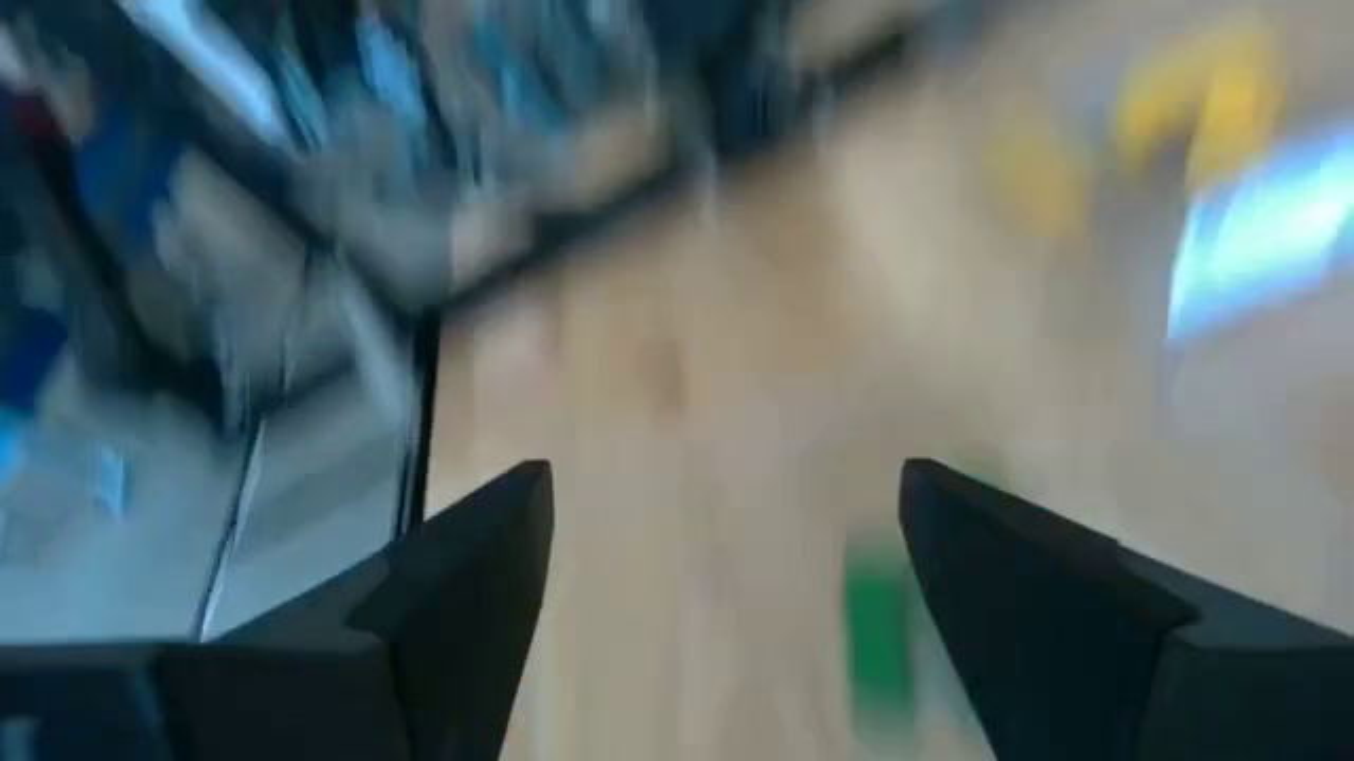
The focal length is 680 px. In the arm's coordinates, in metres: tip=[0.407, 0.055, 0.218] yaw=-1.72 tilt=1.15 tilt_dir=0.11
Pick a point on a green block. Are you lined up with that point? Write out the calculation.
Green block: at (879, 618)
Going straight down, the gripper lands: below the image
Offset right in the image ≈ -0.033 m
Offset up in the image ≈ 0.064 m
Image right, in the arm's axes = (cos(yaw), sin(yaw)) = (cos(-1.72), sin(-1.72)) = (-0.149, -0.989)
Image up, in the arm's axes = (-sin(yaw), cos(yaw)) = (0.989, -0.149)
Move = offset right × image right + offset up × image up = -0.033 × (-0.149, -0.989) + 0.064 × (0.989, -0.149) = (0.068, 0.023) m
Target = tip + move = (0.407, 0.055) + (0.068, 0.023) = (0.475, 0.078) m
Length of the move = √(0.068² + 0.023²) = 0.072 m
Lined up (within 0.02 m)? 0.072 ≥ 0.02, so no
